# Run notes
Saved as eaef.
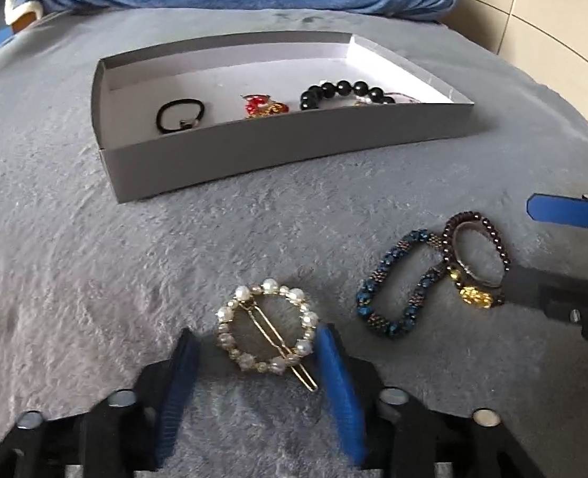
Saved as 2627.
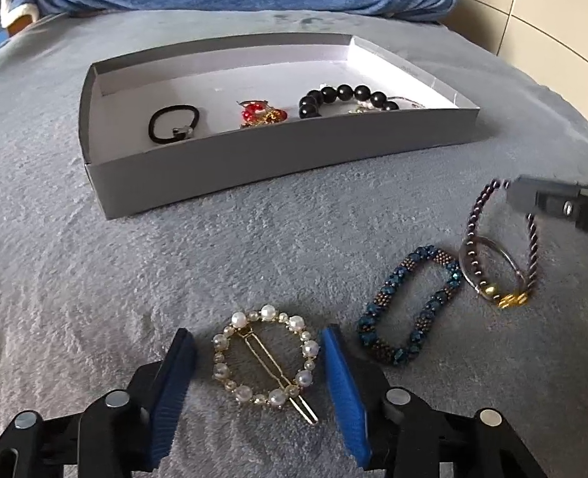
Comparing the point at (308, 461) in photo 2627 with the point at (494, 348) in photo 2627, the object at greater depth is the point at (494, 348) in photo 2627.
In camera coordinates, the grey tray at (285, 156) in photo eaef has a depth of 7.5 inches.
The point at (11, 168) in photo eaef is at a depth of 6.6 inches.
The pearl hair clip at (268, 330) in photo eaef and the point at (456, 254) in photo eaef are 4.2 inches apart.
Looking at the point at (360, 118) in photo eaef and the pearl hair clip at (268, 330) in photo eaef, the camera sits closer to the pearl hair clip at (268, 330) in photo eaef.
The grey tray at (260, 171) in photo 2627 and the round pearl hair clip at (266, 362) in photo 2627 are 4.0 inches apart.
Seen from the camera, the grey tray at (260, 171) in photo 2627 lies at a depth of 6.8 inches.
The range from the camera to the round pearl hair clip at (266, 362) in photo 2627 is 4.5 inches.
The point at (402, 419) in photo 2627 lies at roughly 2.7 inches from the camera.
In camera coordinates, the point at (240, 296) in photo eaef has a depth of 5.1 inches.
